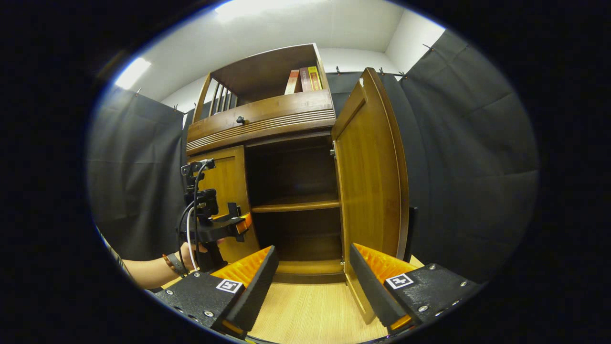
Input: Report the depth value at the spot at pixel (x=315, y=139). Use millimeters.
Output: approximately 483 mm
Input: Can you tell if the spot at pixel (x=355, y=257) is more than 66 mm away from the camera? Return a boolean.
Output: true
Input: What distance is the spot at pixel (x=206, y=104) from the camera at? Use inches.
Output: approximately 40.3 in
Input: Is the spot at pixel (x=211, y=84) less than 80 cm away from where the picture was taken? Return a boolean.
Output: false
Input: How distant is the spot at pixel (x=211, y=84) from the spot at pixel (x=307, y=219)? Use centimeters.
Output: approximately 162.1 cm
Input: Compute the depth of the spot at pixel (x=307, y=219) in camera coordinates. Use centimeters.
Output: approximately 83.2 cm
